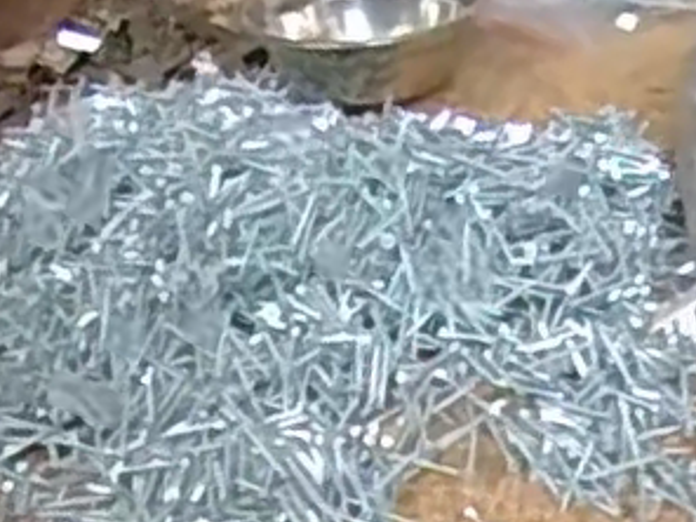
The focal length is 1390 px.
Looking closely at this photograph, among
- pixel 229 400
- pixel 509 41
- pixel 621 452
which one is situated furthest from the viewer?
pixel 509 41

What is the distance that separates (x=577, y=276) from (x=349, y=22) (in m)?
0.336

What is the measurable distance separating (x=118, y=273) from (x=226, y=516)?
161mm

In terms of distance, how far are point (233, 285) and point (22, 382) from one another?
107 millimetres

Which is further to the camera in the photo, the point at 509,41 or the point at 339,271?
the point at 509,41

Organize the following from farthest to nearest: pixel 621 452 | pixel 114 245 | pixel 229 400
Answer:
pixel 114 245 → pixel 229 400 → pixel 621 452

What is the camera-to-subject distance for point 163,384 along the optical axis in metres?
0.624

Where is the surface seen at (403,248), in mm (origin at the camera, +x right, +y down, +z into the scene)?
(26, -6, 664)

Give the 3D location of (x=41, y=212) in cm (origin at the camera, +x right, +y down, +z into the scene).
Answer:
(-15.6, -2.4, 72.3)

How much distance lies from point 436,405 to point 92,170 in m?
0.228

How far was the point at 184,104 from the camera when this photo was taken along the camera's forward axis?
2.703ft

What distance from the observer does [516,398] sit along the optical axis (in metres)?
0.609

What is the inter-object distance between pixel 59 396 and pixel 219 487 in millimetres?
115

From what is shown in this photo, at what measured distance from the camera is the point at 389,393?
0.621 metres

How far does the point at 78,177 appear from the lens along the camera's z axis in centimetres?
72.6

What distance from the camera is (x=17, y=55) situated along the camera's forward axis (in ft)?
3.469

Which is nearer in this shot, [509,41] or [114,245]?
[114,245]

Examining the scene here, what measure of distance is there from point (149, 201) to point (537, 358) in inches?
8.44

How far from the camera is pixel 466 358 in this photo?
24.97 inches

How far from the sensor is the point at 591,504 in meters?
0.548

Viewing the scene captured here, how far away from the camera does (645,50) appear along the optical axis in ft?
2.917

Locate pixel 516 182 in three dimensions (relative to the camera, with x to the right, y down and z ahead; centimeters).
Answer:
(8.1, -3.8, 67.0)
